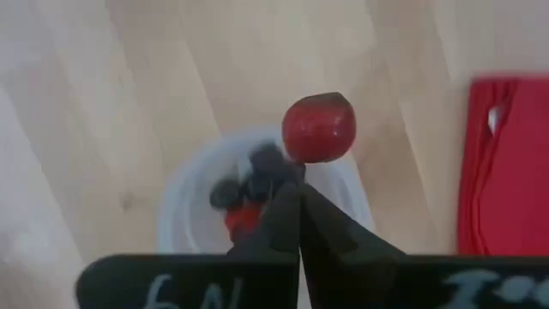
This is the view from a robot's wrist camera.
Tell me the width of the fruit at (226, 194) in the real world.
approximately 2.5 cm

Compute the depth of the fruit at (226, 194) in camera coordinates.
approximately 21.1 cm

